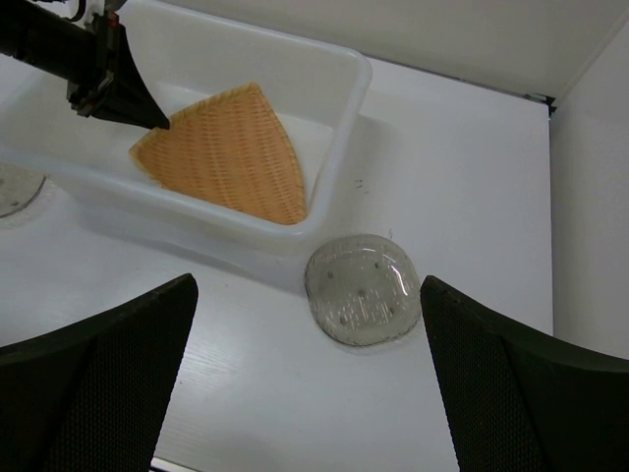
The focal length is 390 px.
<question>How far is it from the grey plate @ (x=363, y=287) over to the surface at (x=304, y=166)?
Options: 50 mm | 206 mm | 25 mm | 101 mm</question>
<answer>206 mm</answer>
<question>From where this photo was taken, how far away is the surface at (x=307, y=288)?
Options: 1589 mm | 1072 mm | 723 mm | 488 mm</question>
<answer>488 mm</answer>
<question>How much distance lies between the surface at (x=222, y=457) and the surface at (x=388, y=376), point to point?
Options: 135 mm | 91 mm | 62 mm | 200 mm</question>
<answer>200 mm</answer>
